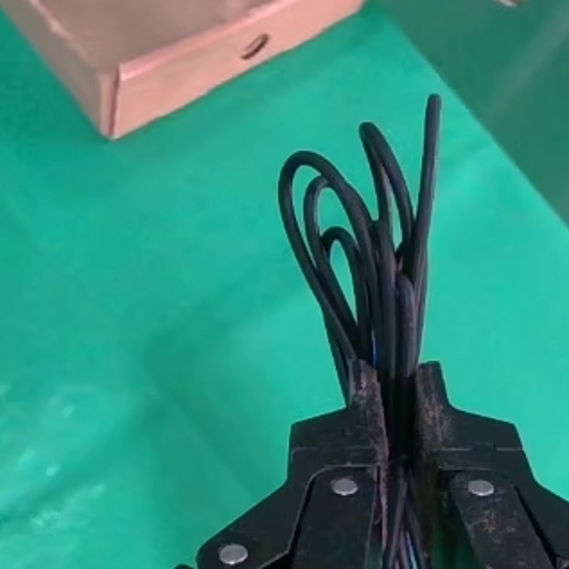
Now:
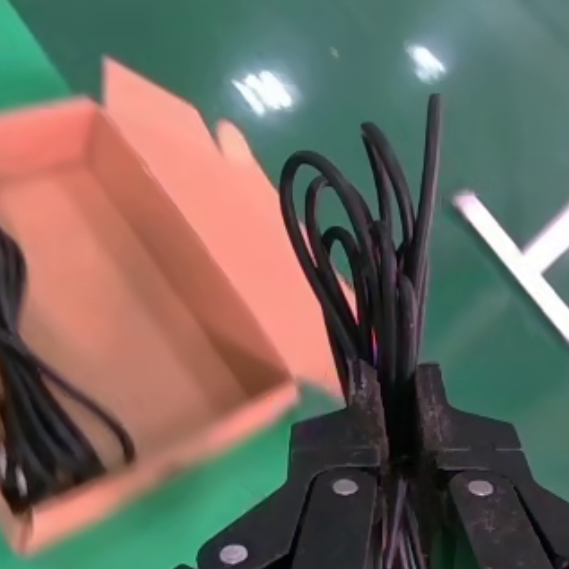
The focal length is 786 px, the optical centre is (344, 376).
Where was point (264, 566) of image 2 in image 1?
on the gripper
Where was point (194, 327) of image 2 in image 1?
out of view
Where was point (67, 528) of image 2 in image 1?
[150, 108]
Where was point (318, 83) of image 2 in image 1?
out of view
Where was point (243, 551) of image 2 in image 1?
on the gripper
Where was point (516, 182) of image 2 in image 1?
out of view
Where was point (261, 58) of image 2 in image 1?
out of view
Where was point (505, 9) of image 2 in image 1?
out of view
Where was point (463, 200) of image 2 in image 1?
out of view
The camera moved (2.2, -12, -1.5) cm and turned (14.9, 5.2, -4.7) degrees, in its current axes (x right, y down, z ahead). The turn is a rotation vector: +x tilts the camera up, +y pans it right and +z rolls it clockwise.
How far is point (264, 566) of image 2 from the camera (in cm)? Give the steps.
In image 1: it moves with the camera, so can't triangulate
Depth by eye: about 9.9 cm
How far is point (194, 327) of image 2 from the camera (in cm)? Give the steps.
In image 1: out of view, so can't triangulate
Depth by eye: about 51.8 cm
